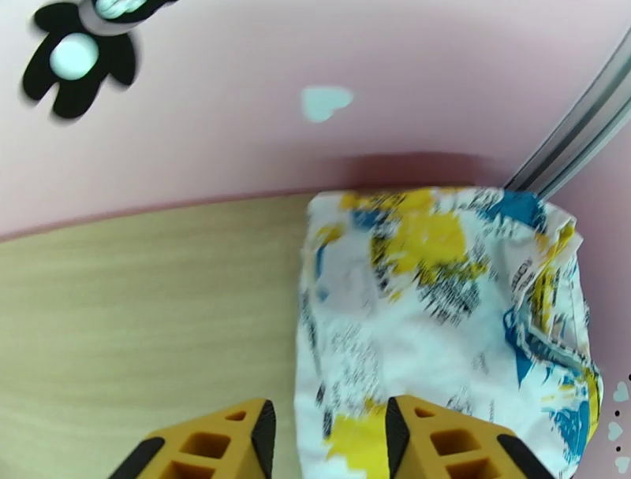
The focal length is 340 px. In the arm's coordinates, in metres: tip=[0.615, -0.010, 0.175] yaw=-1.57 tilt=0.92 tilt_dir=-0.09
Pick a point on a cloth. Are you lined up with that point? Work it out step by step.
Cloth: pixel (441, 295)
Where the gripper would land if lowered straight down: (309, 403)
Offset right in the picture ≈ 0.085 m
Offset up in the picture ≈ 0.068 m
Picture right, in the arm's axes = (cos(yaw), sin(yaw)) = (cos(-1.57), sin(-1.57)) = (0.001, -1.000)
Picture up, in the arm's axes = (-sin(yaw), cos(yaw)) = (1.000, 0.001)
Move = offset right × picture right + offset up × picture up = 0.085 × (0.001, -1.000) + 0.068 × (1.000, 0.001) = (0.068, -0.085) m
New position = tip + move = (0.615, -0.010) + (0.068, -0.085) = (0.683, -0.095) m
Distance to move = √(0.068² + (-0.085)²) = 0.109 m
Lined up (within 0.02 m)? 0.109 ≥ 0.02, so no
